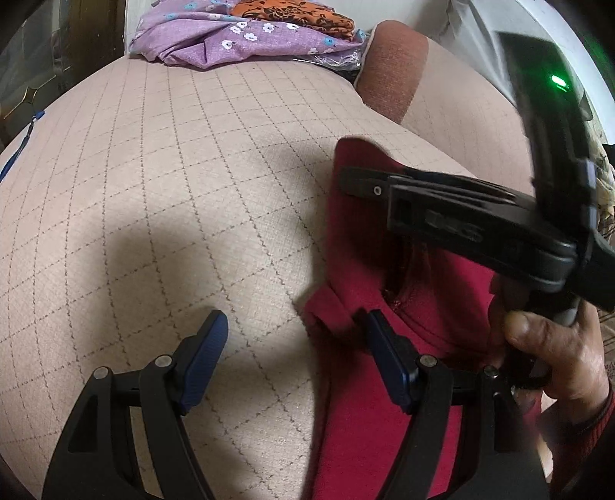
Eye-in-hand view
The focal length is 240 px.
Query: Estimate how far from the lens the beige quilted bed located at (161, 184) is. Answer in centimetres. Digits only.
Result: 14.7
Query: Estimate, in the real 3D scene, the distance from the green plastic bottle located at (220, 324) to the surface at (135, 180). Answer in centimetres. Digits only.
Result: Green plastic bottle not visible
